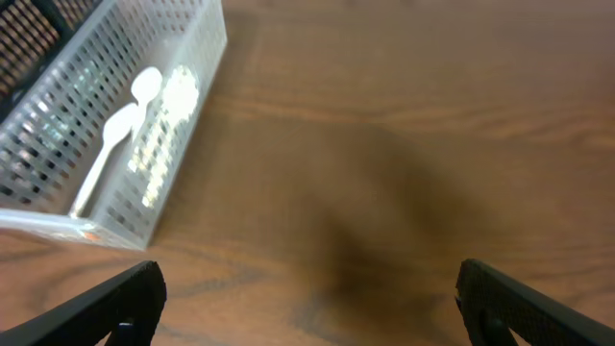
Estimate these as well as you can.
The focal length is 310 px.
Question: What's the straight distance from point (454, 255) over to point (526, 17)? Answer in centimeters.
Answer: 41 centimeters

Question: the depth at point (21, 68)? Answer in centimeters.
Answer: 41 centimeters

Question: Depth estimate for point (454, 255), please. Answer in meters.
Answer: 0.28 meters

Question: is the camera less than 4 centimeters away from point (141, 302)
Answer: No

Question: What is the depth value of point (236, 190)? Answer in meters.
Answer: 0.32 meters

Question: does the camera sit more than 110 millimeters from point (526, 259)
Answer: Yes

